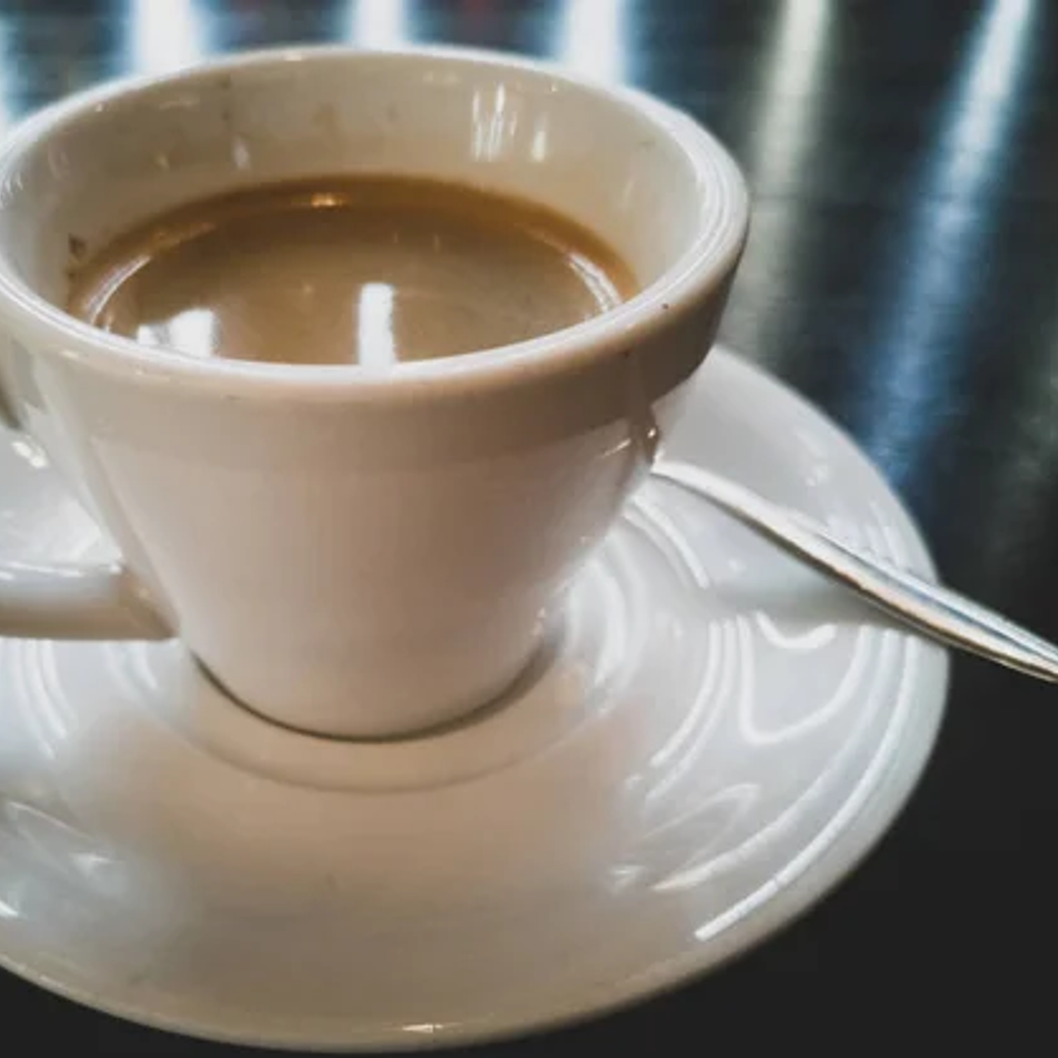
Give the true size of the coffee @ (348, 274) along its longest axis.
A: 7.4 cm
B: 15.0 cm
C: 30.3 cm
D: 61.5 cm
A
Identify the one closer to the camera: the coffee @ (348, 274) or the white saucer @ (413, 839).
A: the white saucer
B: the coffee
A
How far does the camera sit from the metal spoon @ (889, 580)?
A: 44.3 cm
B: 25.3 cm
C: 77.5 cm
D: 14.4 cm
B
Between the white saucer @ (413, 839) and the cup rim @ (353, 380), how far is it?
A: 3.1 cm
B: 1.0 cm
C: 5.6 cm
D: 1.7 cm
C
